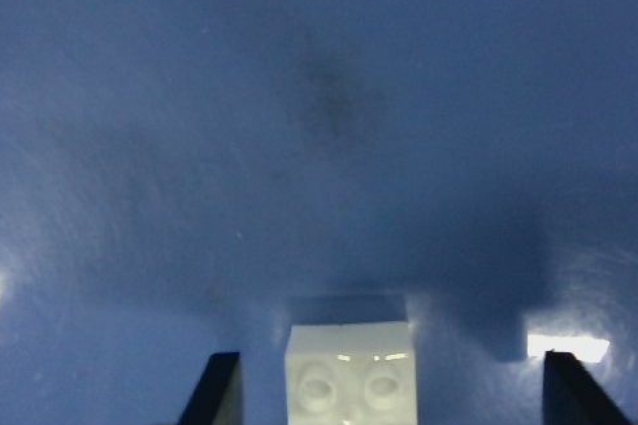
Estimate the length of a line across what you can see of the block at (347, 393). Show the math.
Physical span ≈ 3.1 cm
Opposite edges: (288, 395), (415, 392)
Span in pixels = √((415 − 288)² + (395 − 392)²) = 127 px
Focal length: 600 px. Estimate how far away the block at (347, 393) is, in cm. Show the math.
Distance from the camera = focal length × physical span / span in pixels = 600 × 3.1 / 127 = 14.6 cm
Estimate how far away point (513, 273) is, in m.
0.162
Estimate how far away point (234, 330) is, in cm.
16.6
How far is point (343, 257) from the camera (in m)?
0.163
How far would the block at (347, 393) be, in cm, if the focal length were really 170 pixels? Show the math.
Distance from the camera = focal length × physical span / span in pixels = 170 × 3.1 / 127 = 4.1 cm
